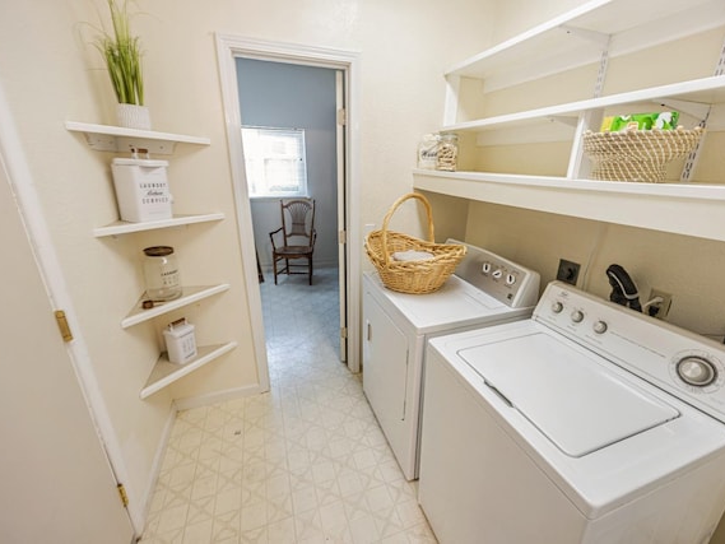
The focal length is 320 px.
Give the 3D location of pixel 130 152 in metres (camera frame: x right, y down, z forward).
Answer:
(-1.06, -0.55, 1.49)

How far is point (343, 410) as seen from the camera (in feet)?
6.61

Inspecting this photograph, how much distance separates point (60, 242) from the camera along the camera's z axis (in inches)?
40.8

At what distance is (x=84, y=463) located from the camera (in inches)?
41.6

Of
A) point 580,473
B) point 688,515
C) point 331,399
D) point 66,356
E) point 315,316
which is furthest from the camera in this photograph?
point 315,316

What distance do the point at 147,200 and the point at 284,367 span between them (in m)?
1.53

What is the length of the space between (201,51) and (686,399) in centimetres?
228

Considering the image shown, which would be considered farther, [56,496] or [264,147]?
[264,147]

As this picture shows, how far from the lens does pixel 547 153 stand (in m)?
1.56

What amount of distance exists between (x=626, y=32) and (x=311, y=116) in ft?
12.0

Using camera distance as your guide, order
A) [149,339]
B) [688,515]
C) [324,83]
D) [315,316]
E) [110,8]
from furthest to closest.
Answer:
[324,83]
[315,316]
[149,339]
[110,8]
[688,515]

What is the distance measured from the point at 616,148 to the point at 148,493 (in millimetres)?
2266

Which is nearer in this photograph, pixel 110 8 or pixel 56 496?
pixel 56 496

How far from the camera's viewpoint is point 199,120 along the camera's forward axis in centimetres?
160

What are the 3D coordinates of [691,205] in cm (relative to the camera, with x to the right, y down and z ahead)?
(76, -15, 70)

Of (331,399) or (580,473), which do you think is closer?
(580,473)

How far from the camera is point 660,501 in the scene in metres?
0.69

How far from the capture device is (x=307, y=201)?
4.39 m

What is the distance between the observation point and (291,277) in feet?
14.2

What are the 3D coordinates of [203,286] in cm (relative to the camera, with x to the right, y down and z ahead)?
(-91, 8, 184)

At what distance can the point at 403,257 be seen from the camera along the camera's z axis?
1.65 meters

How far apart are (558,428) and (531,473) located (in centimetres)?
13

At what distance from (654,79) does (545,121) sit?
441mm
